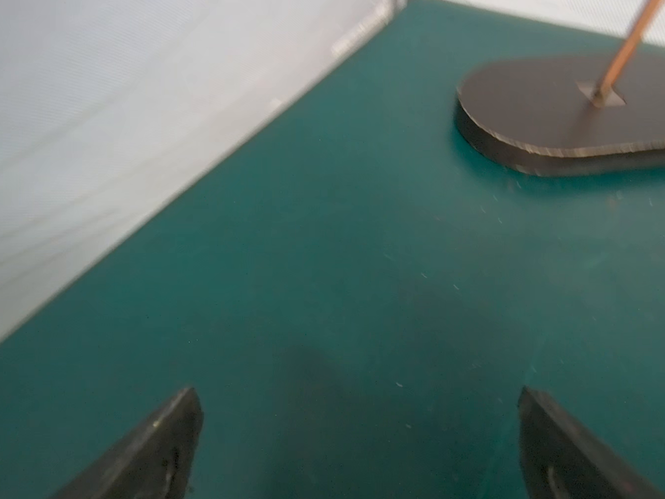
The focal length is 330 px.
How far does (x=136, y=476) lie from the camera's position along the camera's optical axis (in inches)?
2.79

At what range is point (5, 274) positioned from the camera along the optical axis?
0.711ft

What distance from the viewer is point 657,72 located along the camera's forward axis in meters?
0.226

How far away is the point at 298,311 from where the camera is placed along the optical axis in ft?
0.574

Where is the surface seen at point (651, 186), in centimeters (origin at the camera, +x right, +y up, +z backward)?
(20.6, 3.8, -19.4)

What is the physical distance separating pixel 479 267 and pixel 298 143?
15.3 centimetres

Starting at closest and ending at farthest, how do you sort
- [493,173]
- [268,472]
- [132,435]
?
[132,435] < [268,472] < [493,173]

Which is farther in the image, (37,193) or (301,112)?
(301,112)

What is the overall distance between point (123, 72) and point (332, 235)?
17.1 cm

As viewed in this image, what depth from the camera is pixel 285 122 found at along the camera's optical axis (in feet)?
0.871

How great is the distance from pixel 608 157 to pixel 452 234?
0.390ft

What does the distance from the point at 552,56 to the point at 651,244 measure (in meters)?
0.165

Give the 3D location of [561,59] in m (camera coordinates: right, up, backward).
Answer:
(0.187, 0.145, -0.245)

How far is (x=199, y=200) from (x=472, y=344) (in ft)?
0.600

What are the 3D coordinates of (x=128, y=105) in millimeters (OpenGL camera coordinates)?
(-137, 93, -233)

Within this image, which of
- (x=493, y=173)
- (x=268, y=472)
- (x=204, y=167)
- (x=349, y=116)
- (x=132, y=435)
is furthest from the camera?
(x=204, y=167)

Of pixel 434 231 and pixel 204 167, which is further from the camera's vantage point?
pixel 204 167

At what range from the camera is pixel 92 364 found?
0.172m

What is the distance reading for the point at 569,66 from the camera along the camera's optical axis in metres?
0.239

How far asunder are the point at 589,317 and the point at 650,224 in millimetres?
79

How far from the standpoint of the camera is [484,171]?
0.215m

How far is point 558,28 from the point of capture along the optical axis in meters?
0.313

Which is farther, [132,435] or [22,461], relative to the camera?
[22,461]
